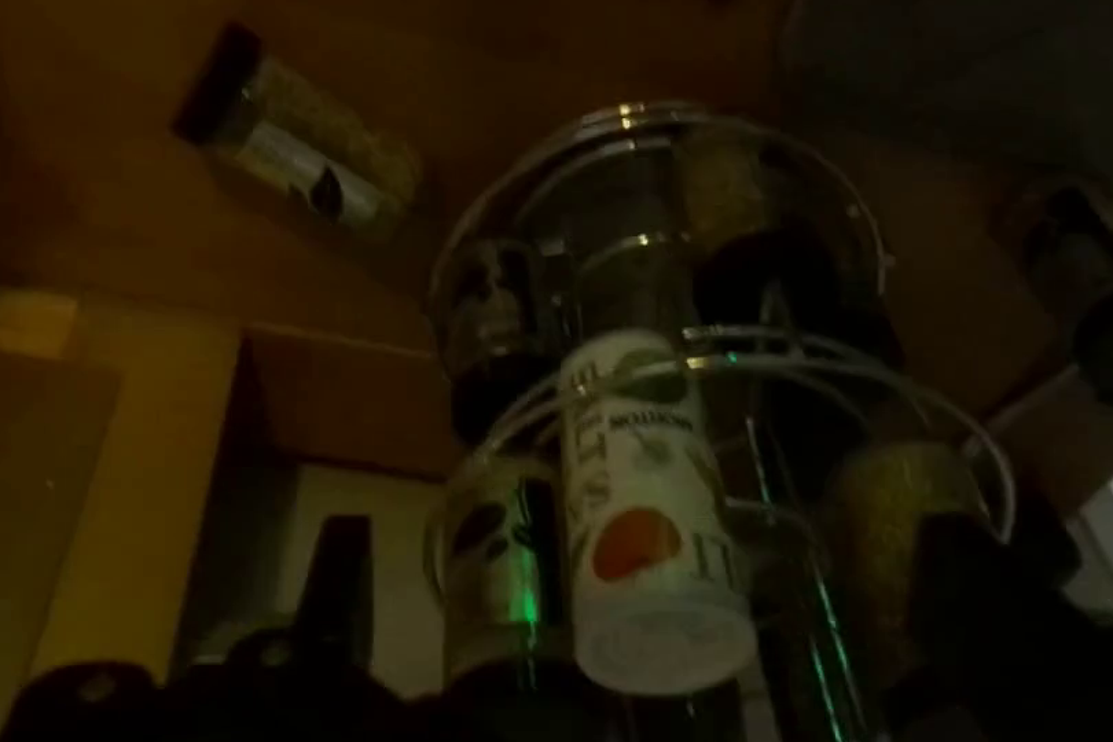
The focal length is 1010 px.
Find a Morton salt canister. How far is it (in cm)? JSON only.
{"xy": [661, 609], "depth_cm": 22.1}
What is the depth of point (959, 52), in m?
0.364
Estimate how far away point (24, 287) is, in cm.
45.3
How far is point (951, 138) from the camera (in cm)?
39.0
